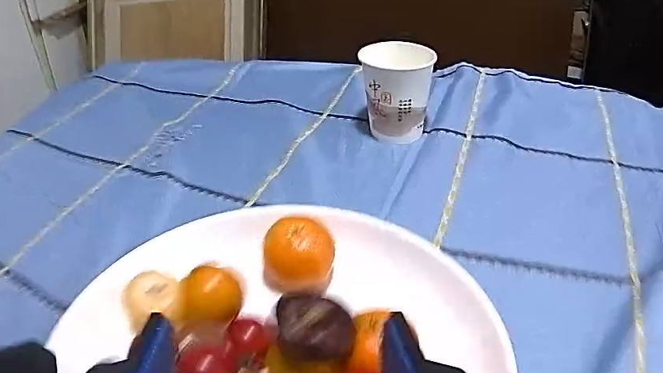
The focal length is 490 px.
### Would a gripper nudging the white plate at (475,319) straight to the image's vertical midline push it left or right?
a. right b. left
b.

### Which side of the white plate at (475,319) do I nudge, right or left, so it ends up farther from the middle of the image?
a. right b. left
b.

